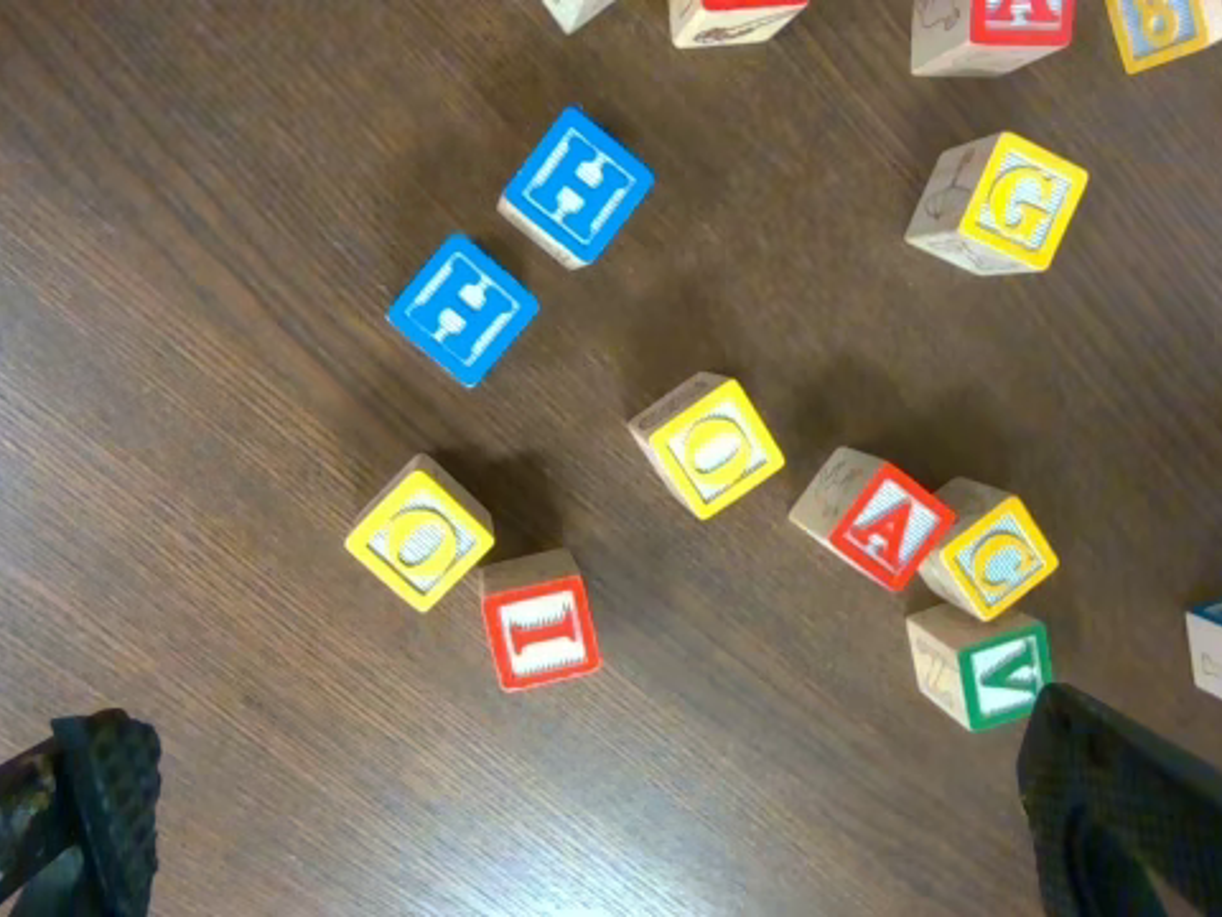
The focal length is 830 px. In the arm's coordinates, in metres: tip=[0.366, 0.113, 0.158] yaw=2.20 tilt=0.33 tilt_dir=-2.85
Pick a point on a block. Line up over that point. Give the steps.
Block: pixel (423, 533)
Where the gripper would land: (499, 492)
Gap right in the image ≈ -0.022 m
Gap up in the image ≈ -0.006 m
Image right, in the arm's axes = (cos(yaw), sin(yaw)) = (cos(2.20), sin(2.20)) = (-0.589, 0.808)
Image up, in the arm's axes = (-sin(yaw), cos(yaw)) = (-0.808, -0.589)
Move = gap right × image right + gap up × image up = -0.022 × (-0.589, 0.808) + (-0.006) × (-0.808, -0.589) = (0.018, -0.014) m
New position = tip + move = (0.366, 0.113) + (0.018, -0.014) = (0.384, 0.099) m
Distance to move = √(0.018² + (-0.014)²) = 0.023 m
Lined up already (within 0.02 m)? 0.023 ≥ 0.02, so no
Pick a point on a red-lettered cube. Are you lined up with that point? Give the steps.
Red-lettered cube: pixel (538, 607)
Where the gripper would land: (499, 492)
Gap right in the image ≈ 0.010 m
Gap up in the image ≈ -0.028 m
Image right, in the arm's axes = (cos(yaw), sin(yaw)) = (cos(2.20), sin(2.20)) = (-0.589, 0.808)
Image up, in the arm's axes = (-sin(yaw), cos(yaw)) = (-0.808, -0.589)
Move = gap right × image right + gap up × image up = 0.010 × (-0.589, 0.808) + (-0.028) × (-0.808, -0.589) = (0.017, 0.025) m
New position = tip + move = (0.366, 0.113) + (0.017, 0.025) = (0.383, 0.138) m
Distance to move = √(0.017² + 0.025²) = 0.030 m
Lined up (within 0.02 m)? 0.030 ≥ 0.02, so no
